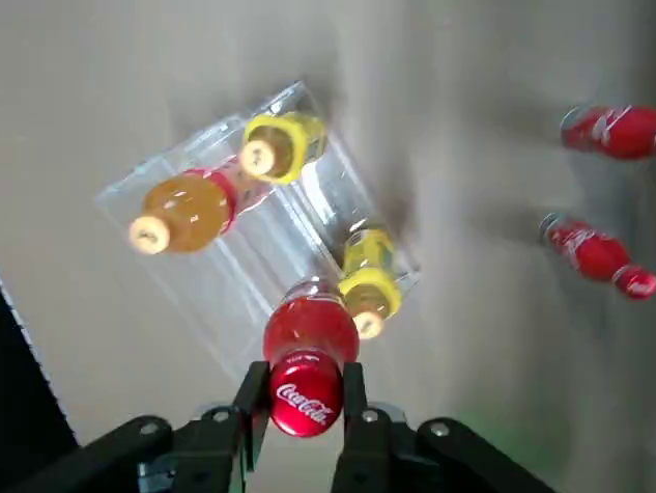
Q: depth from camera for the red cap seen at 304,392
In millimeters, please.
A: 132
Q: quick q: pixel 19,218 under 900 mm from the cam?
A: Yep
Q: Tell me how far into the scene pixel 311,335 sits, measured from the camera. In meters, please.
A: 0.159
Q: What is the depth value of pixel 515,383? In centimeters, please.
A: 63.0
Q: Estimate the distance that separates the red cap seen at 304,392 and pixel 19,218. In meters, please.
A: 0.713
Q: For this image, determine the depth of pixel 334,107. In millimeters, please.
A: 525
